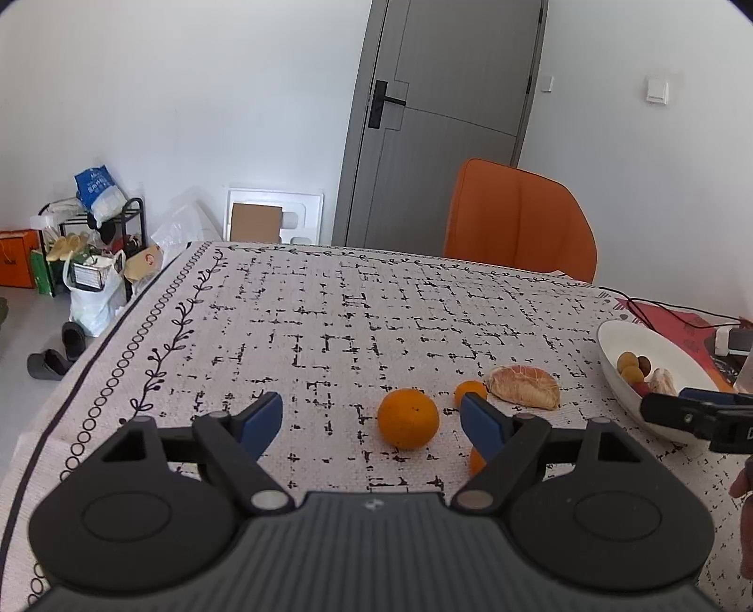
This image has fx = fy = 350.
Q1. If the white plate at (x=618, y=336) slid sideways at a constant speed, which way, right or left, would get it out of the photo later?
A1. Left

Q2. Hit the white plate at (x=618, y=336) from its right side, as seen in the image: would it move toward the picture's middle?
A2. Yes

